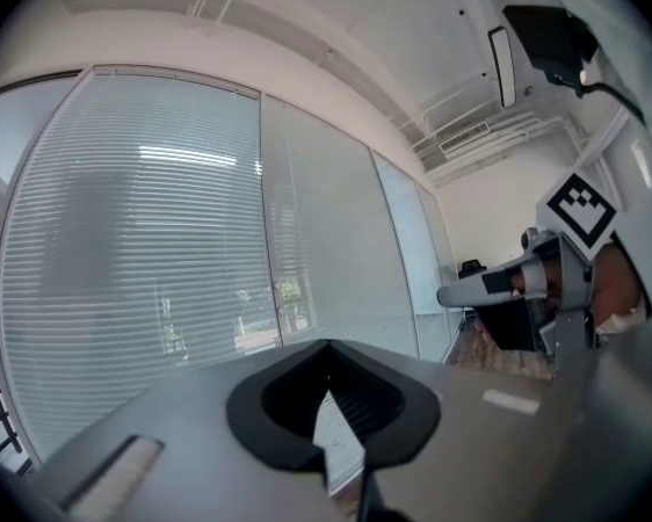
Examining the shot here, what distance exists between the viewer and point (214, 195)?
19.08 inches

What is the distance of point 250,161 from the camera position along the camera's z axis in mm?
585

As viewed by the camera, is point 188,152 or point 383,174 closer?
point 188,152

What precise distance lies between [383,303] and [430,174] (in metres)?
2.396

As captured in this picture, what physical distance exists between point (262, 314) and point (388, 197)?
113.7cm

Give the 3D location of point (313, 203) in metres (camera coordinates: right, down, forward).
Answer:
(-0.053, -0.249, 0.733)

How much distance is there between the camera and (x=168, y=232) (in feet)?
1.262

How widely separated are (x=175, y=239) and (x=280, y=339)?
1.392 ft

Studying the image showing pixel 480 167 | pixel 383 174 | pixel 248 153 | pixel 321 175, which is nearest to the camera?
pixel 248 153

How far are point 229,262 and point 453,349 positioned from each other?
1.962 meters

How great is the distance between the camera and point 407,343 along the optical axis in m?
0.952

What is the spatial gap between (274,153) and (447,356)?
78.24 inches

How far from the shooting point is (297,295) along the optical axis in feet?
1.942

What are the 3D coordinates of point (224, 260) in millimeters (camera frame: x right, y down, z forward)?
(-297, -1, 473)

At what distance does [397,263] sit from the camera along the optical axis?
41.51 inches

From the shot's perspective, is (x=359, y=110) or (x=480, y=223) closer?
(x=359, y=110)

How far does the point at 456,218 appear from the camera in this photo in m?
2.179

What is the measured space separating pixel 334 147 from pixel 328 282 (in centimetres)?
80.2

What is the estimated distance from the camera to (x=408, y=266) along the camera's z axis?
1149mm

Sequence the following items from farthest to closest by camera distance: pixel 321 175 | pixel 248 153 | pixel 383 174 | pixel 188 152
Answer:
pixel 383 174 > pixel 321 175 > pixel 248 153 > pixel 188 152

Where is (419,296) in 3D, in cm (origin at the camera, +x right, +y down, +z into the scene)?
(67.1, 25.8, 116.0)

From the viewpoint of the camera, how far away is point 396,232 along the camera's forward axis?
1.140 metres
